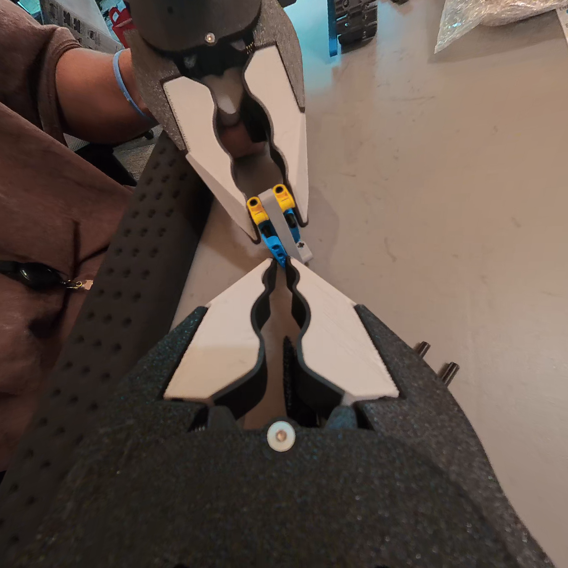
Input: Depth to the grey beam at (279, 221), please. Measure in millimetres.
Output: about 130 mm
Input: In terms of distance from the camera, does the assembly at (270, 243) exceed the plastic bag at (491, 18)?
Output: nope
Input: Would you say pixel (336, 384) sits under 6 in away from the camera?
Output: yep
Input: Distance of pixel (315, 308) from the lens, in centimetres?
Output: about 9.4 cm
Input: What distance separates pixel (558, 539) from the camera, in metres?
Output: about 0.099 m
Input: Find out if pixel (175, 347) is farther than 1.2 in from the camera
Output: yep
